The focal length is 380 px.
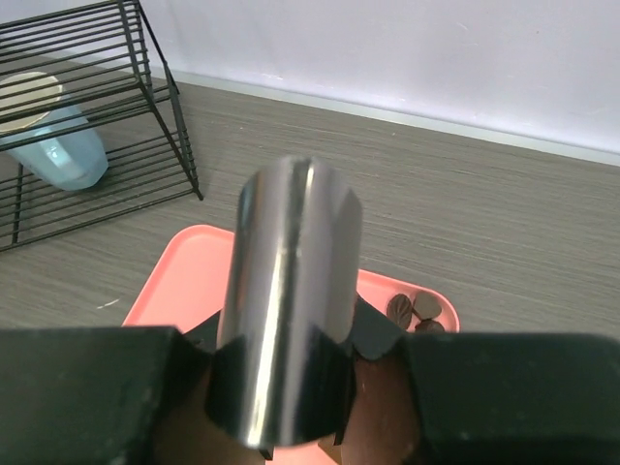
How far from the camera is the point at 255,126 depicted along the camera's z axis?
0.504m

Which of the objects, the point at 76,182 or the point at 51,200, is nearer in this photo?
the point at 76,182

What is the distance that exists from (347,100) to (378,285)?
0.274 meters

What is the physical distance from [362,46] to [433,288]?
0.299 meters

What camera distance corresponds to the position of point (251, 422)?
0.204ft

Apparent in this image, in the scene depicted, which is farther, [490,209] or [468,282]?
[490,209]

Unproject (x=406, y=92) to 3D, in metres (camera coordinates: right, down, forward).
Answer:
(0.124, -0.183, 0.495)

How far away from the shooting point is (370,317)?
93mm

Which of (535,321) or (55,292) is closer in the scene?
(535,321)

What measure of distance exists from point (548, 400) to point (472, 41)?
467 millimetres

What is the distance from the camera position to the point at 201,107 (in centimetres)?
52.6

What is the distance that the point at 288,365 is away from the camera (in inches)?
2.70

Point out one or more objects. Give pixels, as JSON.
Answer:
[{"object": "rack", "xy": [116, 116]}]

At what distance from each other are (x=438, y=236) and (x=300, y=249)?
0.360 m

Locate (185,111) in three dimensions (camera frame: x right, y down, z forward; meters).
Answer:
(-0.175, -0.167, 0.524)

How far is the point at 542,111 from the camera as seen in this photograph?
45.5cm

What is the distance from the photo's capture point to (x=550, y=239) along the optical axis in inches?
15.86

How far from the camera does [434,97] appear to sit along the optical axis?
487 mm
